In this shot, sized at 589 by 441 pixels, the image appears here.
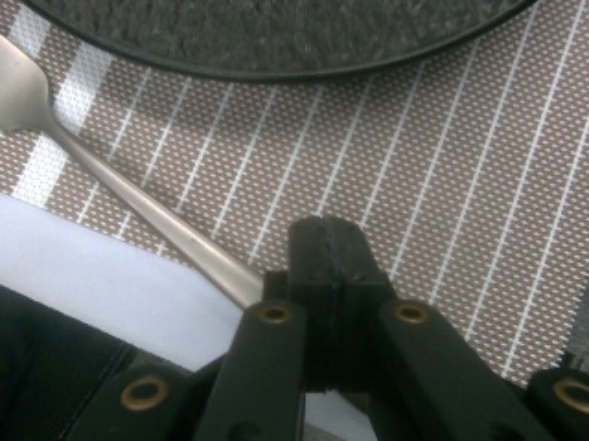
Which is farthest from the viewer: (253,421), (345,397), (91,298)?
(91,298)

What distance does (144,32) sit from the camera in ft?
0.332

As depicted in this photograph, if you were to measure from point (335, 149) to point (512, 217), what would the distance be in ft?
0.183

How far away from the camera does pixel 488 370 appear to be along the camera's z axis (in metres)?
0.057

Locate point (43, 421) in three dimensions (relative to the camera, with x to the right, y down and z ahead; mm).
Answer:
(-174, 139, 270)

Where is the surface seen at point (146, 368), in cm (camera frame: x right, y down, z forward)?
(-2.2, 2.2, 5.9)

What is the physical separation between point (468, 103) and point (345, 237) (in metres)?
0.065

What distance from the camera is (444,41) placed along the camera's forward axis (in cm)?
9.8

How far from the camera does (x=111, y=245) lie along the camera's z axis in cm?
11.8

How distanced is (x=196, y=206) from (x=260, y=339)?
0.215ft

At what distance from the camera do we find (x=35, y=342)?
0.882ft

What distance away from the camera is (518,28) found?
0.123 m

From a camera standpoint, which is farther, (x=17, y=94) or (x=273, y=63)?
(x=17, y=94)

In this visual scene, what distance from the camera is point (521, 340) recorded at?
11.9cm

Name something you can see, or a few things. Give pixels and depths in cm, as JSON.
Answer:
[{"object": "striped placemat", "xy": [409, 157], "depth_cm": 12.0}, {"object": "dark plate", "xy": [282, 35], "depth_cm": 10.3}, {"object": "fork", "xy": [124, 184], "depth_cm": 11.8}]

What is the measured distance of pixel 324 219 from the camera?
118 millimetres

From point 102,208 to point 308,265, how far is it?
0.073 meters
